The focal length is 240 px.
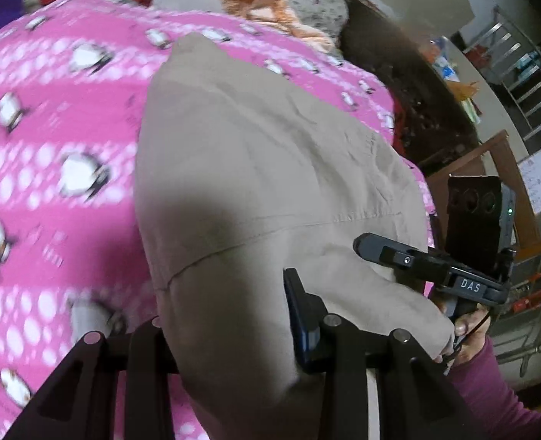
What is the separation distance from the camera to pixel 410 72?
0.72m

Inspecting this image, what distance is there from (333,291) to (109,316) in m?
0.17

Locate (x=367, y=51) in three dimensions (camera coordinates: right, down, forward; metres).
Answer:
(0.483, -0.780, 0.841)

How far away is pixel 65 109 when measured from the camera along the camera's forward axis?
0.495 feet

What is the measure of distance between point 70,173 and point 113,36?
0.584ft

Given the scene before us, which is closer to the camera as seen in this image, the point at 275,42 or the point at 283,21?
the point at 275,42

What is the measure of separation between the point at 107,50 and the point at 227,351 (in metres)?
0.30

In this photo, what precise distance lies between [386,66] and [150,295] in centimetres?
114.8

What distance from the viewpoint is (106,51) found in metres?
0.16

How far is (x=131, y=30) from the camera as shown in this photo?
0.624 feet

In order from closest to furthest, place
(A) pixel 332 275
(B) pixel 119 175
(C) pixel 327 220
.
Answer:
(A) pixel 332 275 → (C) pixel 327 220 → (B) pixel 119 175

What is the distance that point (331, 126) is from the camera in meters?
0.18

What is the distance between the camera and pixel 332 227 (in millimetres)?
155

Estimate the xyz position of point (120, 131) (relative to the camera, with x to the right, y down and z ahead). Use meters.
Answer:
(-0.147, -0.089, 0.189)

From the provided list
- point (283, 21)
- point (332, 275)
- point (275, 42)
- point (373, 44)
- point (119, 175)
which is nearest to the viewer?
point (332, 275)

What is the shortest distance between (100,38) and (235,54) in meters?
0.20

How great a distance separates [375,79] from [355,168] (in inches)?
24.00

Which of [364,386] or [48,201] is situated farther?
[48,201]

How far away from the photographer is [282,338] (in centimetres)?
7.9

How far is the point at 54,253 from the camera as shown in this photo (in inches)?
5.22

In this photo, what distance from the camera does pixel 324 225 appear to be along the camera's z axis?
15.2cm

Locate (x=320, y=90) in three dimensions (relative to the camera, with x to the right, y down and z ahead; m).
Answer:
(0.096, -0.233, 0.378)

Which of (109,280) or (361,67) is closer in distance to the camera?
(109,280)
